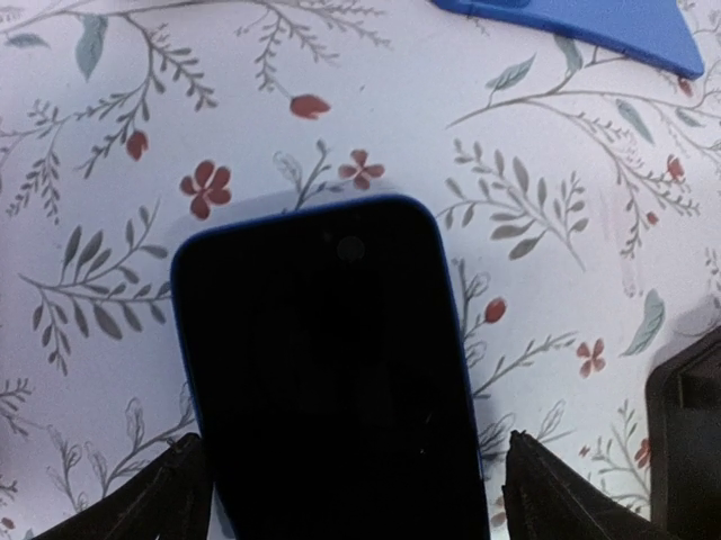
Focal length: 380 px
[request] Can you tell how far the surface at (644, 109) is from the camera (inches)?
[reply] 4.6
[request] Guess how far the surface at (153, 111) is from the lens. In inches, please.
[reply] 4.2
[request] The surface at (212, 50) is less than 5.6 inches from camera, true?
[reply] Yes
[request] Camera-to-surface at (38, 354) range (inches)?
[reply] 3.8
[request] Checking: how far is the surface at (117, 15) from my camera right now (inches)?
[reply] 4.4
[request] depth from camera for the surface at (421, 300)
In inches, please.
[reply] 3.9
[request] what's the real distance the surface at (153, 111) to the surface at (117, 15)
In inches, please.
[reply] 2.4
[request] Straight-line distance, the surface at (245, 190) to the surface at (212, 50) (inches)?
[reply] 2.2
